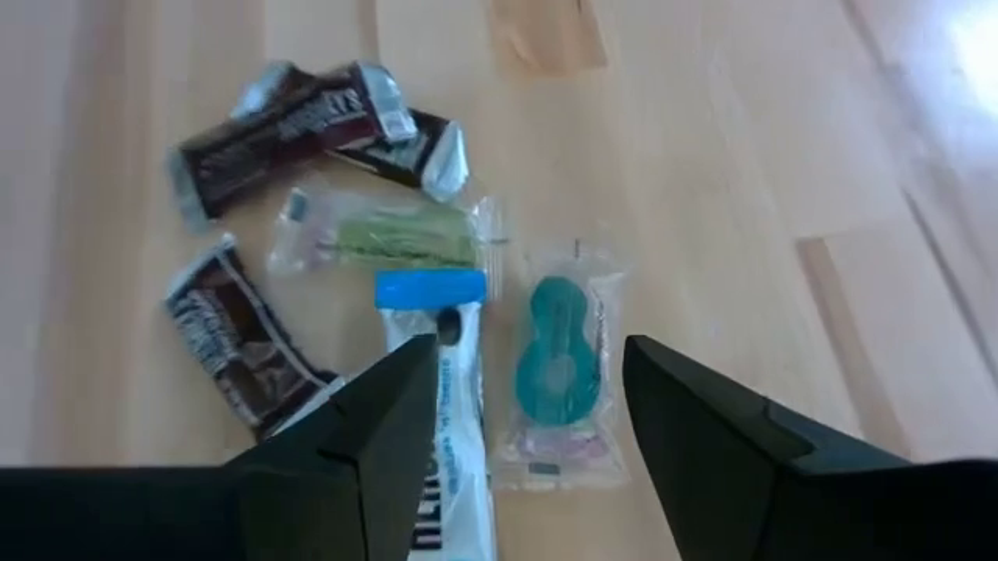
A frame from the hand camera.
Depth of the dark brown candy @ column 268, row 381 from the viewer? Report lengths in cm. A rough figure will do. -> approximately 15 centimetres
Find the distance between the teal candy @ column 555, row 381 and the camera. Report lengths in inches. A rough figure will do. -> approximately 6 inches
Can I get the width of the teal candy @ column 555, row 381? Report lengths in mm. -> approximately 21 millimetres
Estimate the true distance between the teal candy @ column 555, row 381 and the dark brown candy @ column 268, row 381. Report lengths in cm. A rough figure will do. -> approximately 8 centimetres
